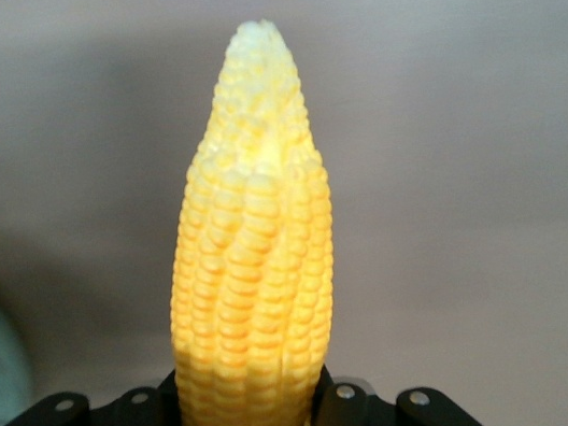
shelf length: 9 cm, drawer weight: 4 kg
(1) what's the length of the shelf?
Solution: the shelf is 9 cm long.
(2) Need depth of the spot at pixel (325, 129) from the camera. Report lengths in mm. No need to be exact.
Solution: 255 mm
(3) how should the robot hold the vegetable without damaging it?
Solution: grip it gently around its thicker part so the kernels don't get crushed.
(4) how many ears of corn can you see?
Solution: there's just one.
(5) What is the depth value of the corn at (255, 287), in mm? No need to be exact.
Solution: 100 mm
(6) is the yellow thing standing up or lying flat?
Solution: it's standing upright with its narrow tip at the top.
(7) Find the depth of the spot at pixel (135, 185). Report lengths in mm. No need to be exact.
Solution: 270 mm
